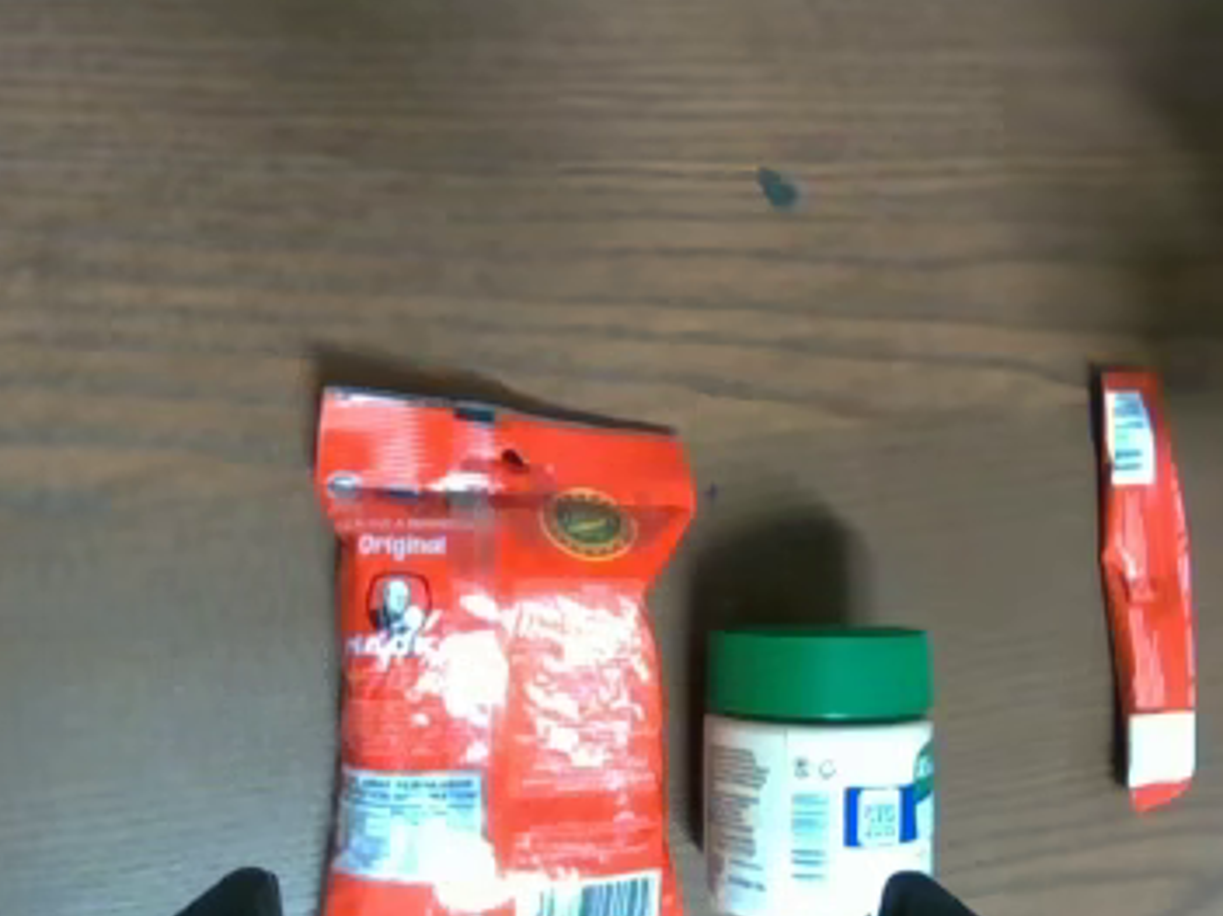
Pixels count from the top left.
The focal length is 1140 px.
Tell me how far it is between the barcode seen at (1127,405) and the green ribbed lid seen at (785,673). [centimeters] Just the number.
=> 19.2
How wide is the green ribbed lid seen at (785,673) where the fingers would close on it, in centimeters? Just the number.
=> 2.5
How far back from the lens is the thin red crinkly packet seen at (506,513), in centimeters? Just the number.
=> 32.8
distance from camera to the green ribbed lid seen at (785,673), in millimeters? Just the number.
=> 316
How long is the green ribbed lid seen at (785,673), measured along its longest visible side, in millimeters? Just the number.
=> 62
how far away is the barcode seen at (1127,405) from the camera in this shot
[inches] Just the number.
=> 16.2
